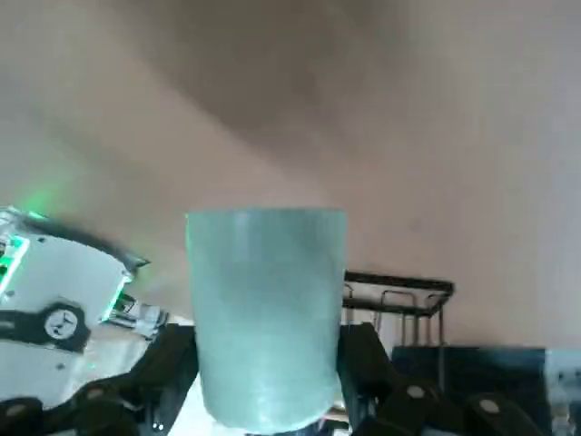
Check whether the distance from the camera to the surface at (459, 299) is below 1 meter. yes
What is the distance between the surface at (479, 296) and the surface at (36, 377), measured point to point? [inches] 23.5 inches
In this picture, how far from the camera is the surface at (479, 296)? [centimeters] 47.4 centimeters
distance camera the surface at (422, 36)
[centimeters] 18.3 centimeters
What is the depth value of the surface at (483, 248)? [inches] 14.2 inches
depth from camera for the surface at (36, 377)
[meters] 0.456 meters
